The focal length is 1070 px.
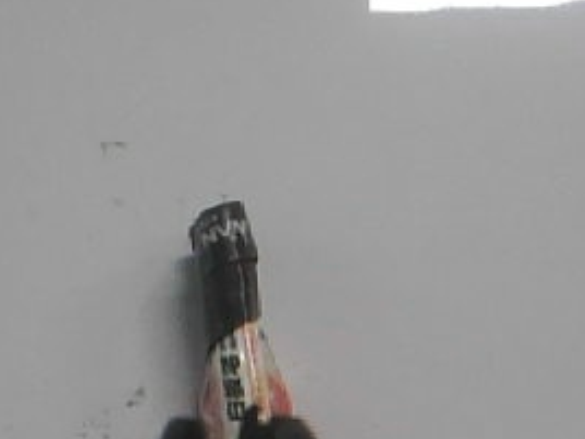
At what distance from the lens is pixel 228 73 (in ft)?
1.300

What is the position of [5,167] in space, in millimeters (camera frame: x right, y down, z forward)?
(-103, -19, 382)

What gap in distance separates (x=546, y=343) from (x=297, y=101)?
123mm

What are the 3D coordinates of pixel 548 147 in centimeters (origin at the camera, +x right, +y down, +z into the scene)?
(9.1, -2.6, 38.9)

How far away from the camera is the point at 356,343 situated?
36.4 cm

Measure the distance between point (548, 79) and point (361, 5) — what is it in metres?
0.074

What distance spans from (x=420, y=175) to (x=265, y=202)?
0.056 metres

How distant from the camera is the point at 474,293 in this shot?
1.215ft

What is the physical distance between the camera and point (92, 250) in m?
0.372

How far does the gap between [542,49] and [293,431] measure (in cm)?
31.3

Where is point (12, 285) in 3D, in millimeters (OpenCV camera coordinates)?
(-97, 23, 367)

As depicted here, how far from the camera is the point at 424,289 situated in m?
0.371

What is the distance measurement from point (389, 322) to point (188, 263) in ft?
0.237

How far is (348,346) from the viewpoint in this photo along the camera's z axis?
364mm

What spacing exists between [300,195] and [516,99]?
87 millimetres

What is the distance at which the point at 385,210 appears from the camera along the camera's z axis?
1.247ft

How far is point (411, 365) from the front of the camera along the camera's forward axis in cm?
36.2

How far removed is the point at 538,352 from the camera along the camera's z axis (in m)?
0.364
